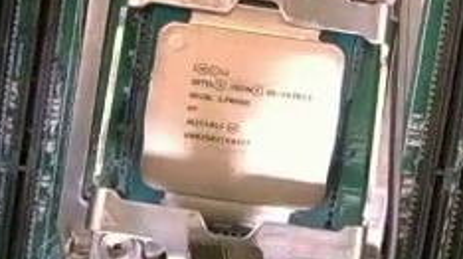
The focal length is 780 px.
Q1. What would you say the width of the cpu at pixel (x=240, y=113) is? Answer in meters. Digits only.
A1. 0.043

